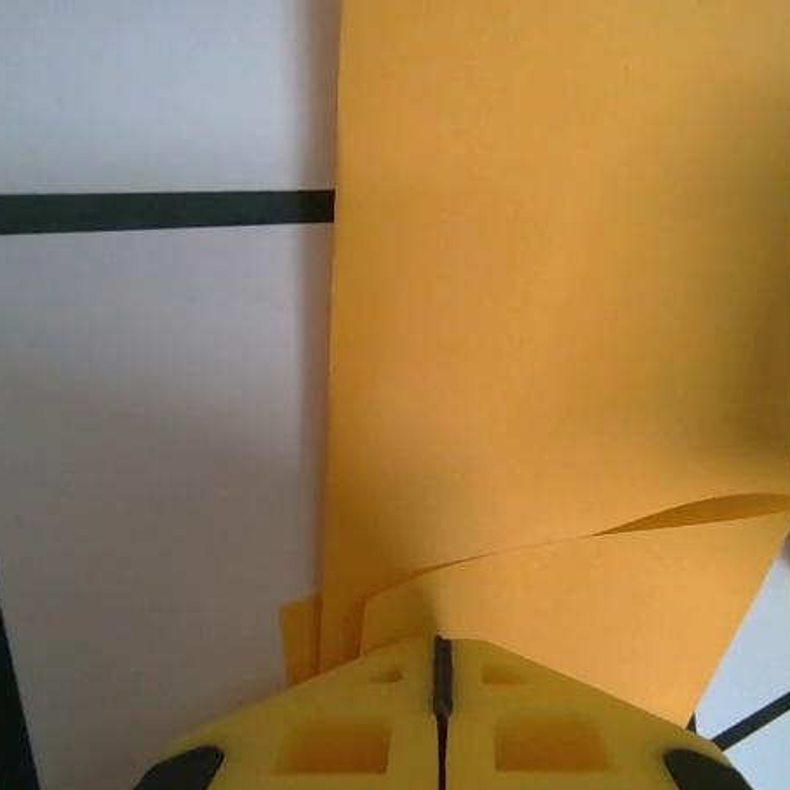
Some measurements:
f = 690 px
Q1. State whether the orange-yellow paper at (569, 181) appears left or right of the gripper.
A1. right

Q2. From the tips of the fingers, how far forward along the approach axis is the orange-yellow paper?
A2. approximately 38 millimetres

Q3. Say whether I should move up or down, in my camera's view, to point at the orange-yellow paper.
A3. up

